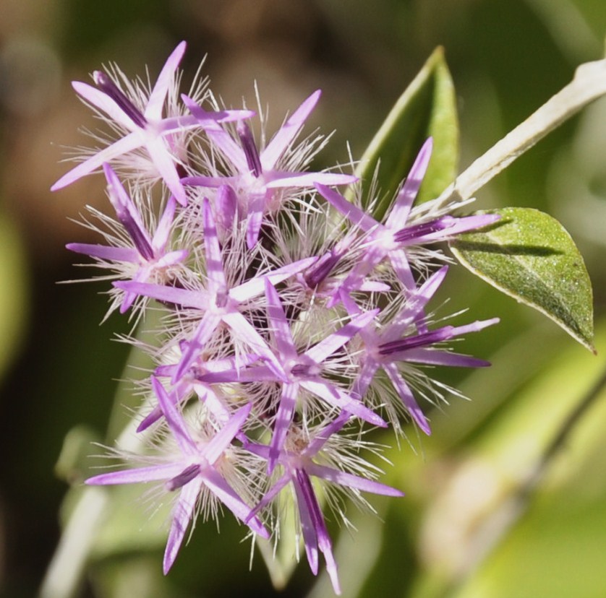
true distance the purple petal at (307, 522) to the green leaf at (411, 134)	0.9 in.
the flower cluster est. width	0.9 in.
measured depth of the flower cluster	2.2 in.
